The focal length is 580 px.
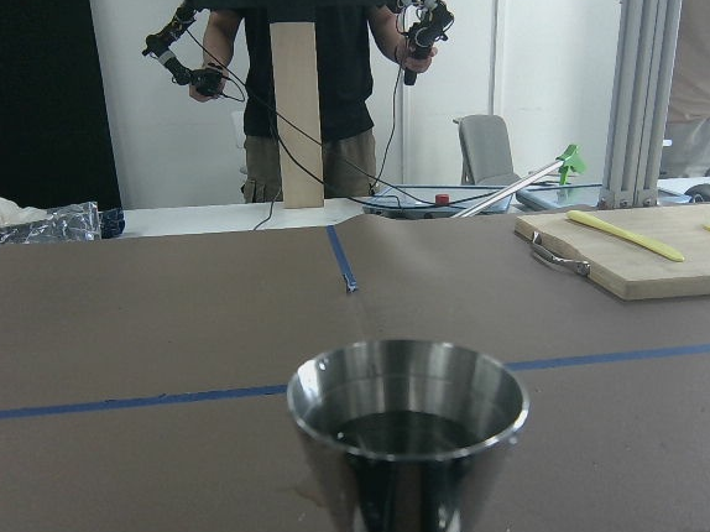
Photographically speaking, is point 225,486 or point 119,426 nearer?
point 225,486

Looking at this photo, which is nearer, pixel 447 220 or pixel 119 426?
pixel 119 426

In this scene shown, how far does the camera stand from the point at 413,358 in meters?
0.210

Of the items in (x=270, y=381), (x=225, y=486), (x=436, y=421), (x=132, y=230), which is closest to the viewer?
(x=436, y=421)

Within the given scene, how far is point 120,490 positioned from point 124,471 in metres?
0.014

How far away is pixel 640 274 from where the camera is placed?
1.547ft

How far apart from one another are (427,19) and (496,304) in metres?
0.994

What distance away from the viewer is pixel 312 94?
1.253 metres

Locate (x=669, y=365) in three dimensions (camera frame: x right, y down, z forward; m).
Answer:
(0.199, 0.063, 0.362)

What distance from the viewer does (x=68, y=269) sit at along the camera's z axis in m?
0.600

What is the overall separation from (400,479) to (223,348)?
0.276 metres

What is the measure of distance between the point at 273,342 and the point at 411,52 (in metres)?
1.177

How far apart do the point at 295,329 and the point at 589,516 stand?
0.248m

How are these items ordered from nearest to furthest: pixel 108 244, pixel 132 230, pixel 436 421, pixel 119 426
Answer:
pixel 436 421 → pixel 119 426 → pixel 108 244 → pixel 132 230

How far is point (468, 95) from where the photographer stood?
8.429 feet

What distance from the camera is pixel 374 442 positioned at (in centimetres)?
19.4

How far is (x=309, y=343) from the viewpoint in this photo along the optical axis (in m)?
0.413

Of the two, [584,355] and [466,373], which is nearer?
[466,373]

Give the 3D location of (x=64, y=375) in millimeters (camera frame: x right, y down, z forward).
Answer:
(-191, 72, 378)

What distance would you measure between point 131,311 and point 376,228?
0.327 metres

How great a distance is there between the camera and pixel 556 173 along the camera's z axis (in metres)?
1.329

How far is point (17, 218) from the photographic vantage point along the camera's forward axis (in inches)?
44.27

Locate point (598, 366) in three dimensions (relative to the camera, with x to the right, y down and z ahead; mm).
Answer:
(154, 64, 364)
